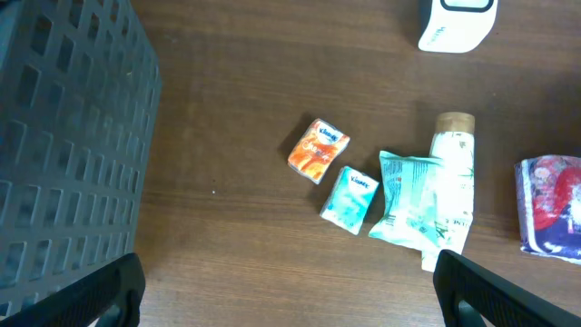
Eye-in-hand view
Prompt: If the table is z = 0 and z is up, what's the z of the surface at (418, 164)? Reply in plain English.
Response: It's 4.0cm up.

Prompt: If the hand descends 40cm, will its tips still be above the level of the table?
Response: No

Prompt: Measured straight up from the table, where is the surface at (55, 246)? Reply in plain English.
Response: Its height is 16.9cm.

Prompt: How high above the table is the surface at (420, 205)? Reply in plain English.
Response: Its height is 4.3cm.

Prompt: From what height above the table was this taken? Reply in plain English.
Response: It's 40.8cm up.

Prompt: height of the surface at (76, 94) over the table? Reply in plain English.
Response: It's 18.9cm up.

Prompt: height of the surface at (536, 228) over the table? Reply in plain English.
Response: Its height is 6.0cm.

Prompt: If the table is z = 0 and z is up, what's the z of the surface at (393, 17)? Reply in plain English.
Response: Its height is 0.0cm.

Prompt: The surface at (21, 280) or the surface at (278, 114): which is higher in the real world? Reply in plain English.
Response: It's the surface at (21, 280).

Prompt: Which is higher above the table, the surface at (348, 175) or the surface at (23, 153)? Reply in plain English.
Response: The surface at (23, 153) is higher.

